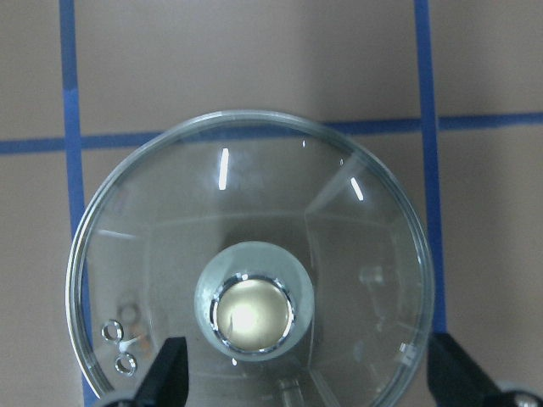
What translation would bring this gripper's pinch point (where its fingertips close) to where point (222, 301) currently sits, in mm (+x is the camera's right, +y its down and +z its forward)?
(-39, -8, 41)

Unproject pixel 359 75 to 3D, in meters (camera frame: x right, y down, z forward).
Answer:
(0.057, -0.086, 0.265)

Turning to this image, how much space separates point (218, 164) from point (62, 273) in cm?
12.6

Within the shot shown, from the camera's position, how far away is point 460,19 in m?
0.267

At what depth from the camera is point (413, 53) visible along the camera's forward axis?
10.48 inches

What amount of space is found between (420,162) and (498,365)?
0.153 m

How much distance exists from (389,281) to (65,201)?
22.4 cm

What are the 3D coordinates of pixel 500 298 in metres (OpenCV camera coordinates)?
(0.156, 0.066, 0.272)

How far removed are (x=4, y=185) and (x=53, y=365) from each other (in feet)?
0.405

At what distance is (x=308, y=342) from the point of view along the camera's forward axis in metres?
0.266

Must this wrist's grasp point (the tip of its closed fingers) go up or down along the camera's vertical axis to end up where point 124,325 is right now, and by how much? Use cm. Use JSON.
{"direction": "down", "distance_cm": 2.3}

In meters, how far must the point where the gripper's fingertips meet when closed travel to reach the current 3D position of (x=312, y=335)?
0.111

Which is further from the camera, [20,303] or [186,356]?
[20,303]

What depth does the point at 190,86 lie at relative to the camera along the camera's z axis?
262 mm

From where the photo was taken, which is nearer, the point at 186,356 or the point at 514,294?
the point at 186,356

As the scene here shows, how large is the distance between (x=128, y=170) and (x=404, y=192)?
184 mm

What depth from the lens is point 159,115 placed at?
0.261 metres

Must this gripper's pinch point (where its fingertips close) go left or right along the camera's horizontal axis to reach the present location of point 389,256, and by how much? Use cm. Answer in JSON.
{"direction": "right", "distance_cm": 6.6}

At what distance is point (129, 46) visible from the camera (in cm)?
26.0

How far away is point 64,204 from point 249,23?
172mm

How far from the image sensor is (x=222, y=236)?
0.263 metres

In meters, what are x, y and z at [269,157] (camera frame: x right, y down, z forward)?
(-0.004, -0.031, 0.263)

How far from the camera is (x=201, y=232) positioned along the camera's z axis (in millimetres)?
262

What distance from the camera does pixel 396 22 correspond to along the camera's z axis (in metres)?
0.265
